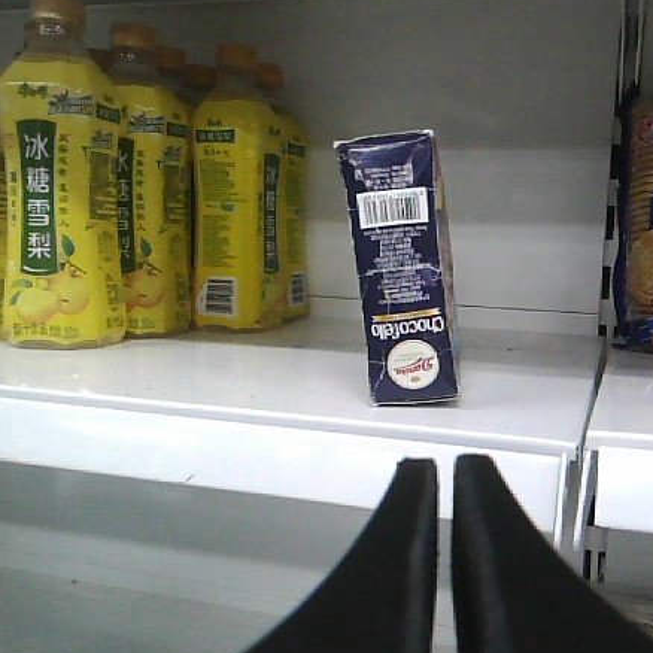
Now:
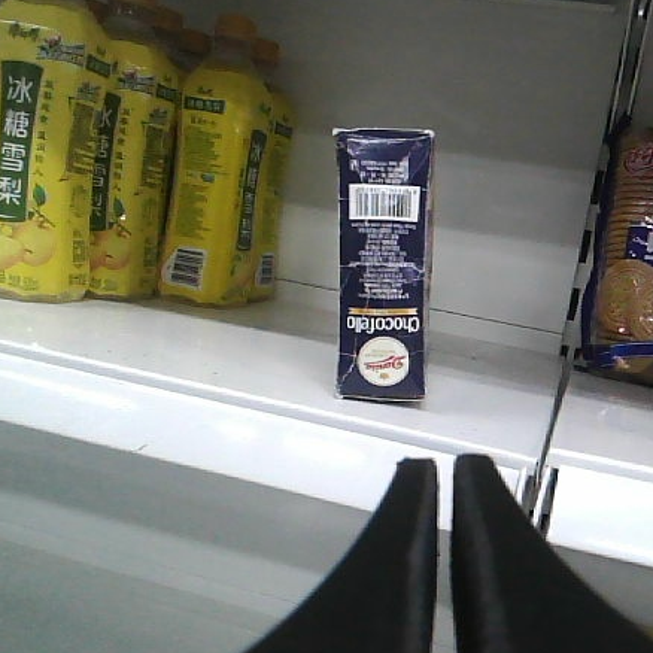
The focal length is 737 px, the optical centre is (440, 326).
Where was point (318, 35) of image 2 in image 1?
[317, 51]
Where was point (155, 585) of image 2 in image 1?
[232, 608]
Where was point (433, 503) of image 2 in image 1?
on the gripper
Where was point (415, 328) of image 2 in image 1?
[440, 328]
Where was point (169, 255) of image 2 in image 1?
[200, 287]
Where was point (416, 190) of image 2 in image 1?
[423, 190]
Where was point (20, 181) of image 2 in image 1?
[48, 234]
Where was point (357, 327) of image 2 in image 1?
[382, 334]
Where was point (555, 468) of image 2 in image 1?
[595, 451]
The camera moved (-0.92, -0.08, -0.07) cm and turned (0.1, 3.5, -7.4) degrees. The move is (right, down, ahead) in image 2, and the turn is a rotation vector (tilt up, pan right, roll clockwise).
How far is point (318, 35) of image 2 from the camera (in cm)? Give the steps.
In image 1: (317, 51)
Lens distortion: small
Without the rotation = (317, 51) rotated by (-0.1, -3.5, 7.4) degrees = (307, 33)
Parallax in x = 307 − 318 = -11 px
Pixels from centre = 307 − 440 = -133 px
Depth = (focal length × move right − pixels from centre × move ahead) ÷ parallax = (737 × (-0.92) − (-133) × (-0.07)) ÷ (-11) = (-678.04 − 9.31) ÷ (-11) = -687.35 ÷ (-11) = 62.5 cm
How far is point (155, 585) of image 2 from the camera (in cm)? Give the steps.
In image 1: (232, 608)
Lens distortion: small
Without the rotation = (232, 608) rotated by (-0.1, -3.5, 7.4) degrees = (147, 583)
Parallax in x = 147 − 155 = -8 px, too small to triangulate
Estimated depth ≈ 71.9 cm
